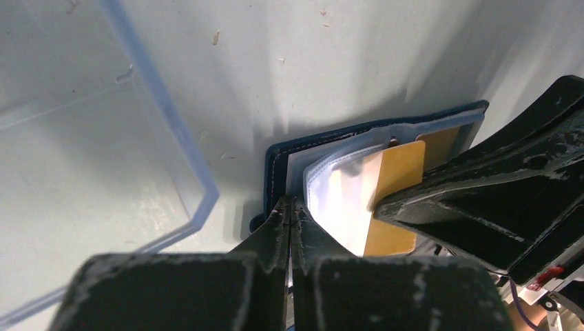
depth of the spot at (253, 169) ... 12.6 cm
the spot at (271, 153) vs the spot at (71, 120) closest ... the spot at (71, 120)
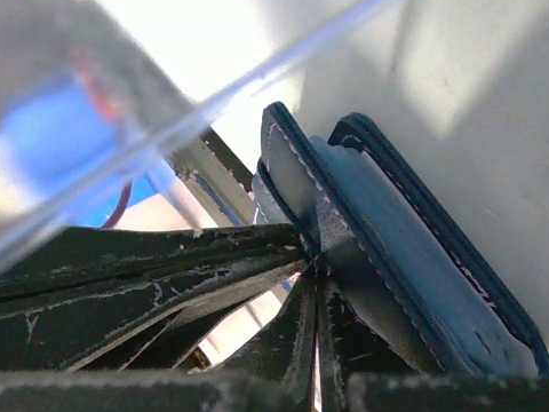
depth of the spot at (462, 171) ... 8.1 cm
